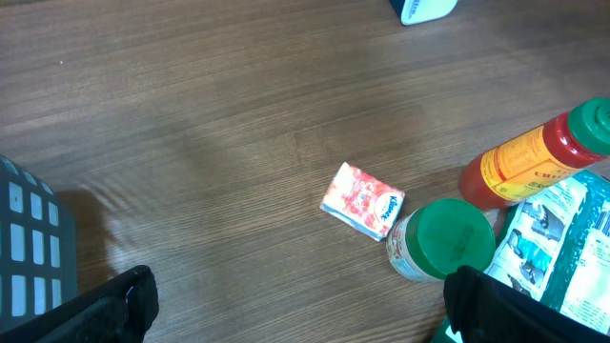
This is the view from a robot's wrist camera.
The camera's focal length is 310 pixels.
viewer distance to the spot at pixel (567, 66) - 43.2 centimetres
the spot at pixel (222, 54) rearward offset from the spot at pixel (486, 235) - 15.1 centimetres
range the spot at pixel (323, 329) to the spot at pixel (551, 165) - 24.4 centimetres
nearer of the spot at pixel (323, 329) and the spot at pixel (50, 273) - The spot at pixel (50, 273)
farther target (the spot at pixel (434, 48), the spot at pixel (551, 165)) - The spot at pixel (434, 48)
